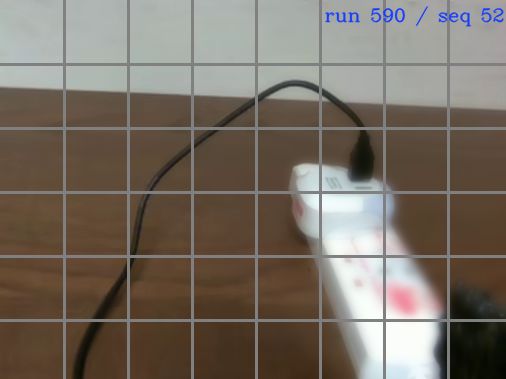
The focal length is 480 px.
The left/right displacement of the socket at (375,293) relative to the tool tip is 10.9 centimetres to the right.
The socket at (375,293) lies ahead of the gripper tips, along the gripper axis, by 16.3 centimetres.
